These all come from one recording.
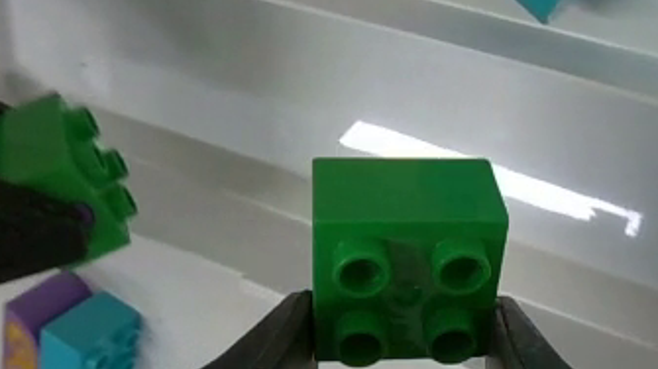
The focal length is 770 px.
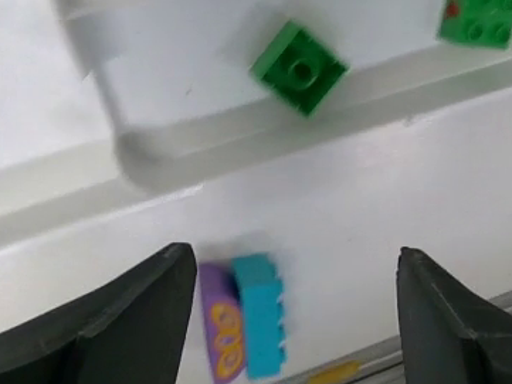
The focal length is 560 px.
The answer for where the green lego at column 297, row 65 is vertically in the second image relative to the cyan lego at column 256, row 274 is up.
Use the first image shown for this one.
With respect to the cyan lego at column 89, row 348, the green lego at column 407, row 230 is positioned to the right in the frame.
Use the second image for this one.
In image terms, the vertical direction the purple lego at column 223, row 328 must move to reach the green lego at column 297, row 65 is up.
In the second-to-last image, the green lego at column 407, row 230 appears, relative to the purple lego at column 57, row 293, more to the right.
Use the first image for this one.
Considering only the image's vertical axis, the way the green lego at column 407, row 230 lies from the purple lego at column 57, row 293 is up.
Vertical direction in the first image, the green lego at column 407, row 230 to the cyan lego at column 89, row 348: down.
